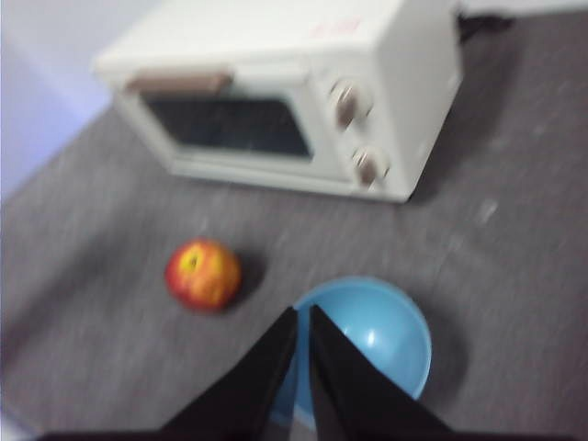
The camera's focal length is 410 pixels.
<question>Would you say the apple seen at (203, 270) is left or right of the gripper?
(A) right
(B) left</question>
<answer>(B) left</answer>
<question>how far should the hand go to the side and up or down to be in front of the cream Toshiba oven seen at (319, 96)
(A) right: 0.015m and up: 0.042m
(B) right: 0.015m and down: 0.042m</question>
<answer>(A) right: 0.015m and up: 0.042m</answer>
<question>From the tips of the fingers, how far forward along the approach axis is the cream Toshiba oven seen at (319, 96)?
(A) 0.076m
(B) 0.144m
(C) 0.270m</question>
<answer>(C) 0.270m</answer>
<question>You're trying to reach the blue bowl seen at (377, 316). Move left or right?
(A) right
(B) left</question>
<answer>(A) right</answer>
<question>How much approach distance remains between the fingertips and the apple seen at (203, 270)?
(A) 1.207m
(B) 0.432m
(C) 0.258m
(D) 0.722m</question>
<answer>(C) 0.258m</answer>
